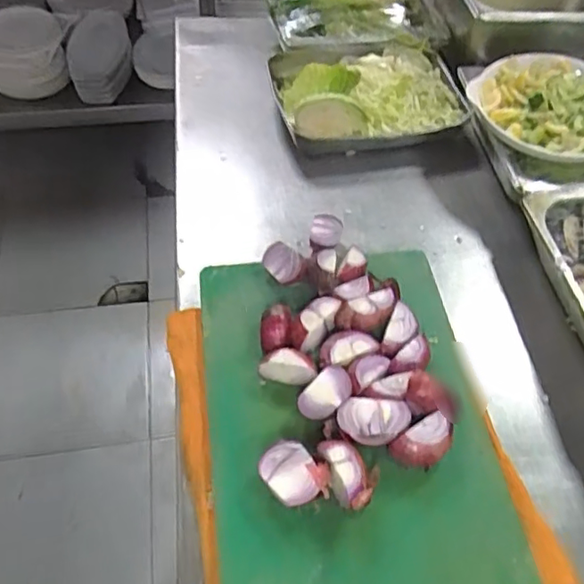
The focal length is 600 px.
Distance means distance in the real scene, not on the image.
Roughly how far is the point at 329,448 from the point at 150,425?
99.6cm

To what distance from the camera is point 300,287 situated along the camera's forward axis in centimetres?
62.2

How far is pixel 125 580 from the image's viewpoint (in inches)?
48.00

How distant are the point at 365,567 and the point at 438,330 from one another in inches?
10.07

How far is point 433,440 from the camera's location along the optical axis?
1.644 ft

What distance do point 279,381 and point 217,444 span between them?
8.0cm

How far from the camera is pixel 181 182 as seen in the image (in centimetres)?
74.0

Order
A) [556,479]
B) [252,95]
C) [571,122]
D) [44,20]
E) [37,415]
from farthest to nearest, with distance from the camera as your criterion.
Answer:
[44,20]
[37,415]
[252,95]
[571,122]
[556,479]

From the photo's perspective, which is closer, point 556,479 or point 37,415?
point 556,479

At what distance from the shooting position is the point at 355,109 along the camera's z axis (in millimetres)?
786

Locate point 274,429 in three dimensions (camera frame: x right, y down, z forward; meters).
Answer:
(-0.016, 0.125, 0.542)

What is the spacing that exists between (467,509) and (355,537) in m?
0.102

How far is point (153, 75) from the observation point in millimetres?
1674

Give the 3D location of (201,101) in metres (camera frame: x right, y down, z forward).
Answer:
(-0.126, -0.269, 0.854)

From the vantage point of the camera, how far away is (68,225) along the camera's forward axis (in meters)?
1.802

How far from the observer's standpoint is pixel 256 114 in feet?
2.652

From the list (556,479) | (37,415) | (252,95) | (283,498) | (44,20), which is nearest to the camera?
(283,498)

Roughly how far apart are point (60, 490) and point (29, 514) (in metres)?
0.073

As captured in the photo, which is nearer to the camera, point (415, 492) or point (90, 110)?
point (415, 492)

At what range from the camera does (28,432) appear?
1.426 m

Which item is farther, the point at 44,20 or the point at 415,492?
the point at 44,20

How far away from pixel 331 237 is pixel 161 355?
3.045 ft

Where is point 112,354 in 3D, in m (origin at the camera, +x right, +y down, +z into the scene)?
(-0.443, 0.155, 1.513)
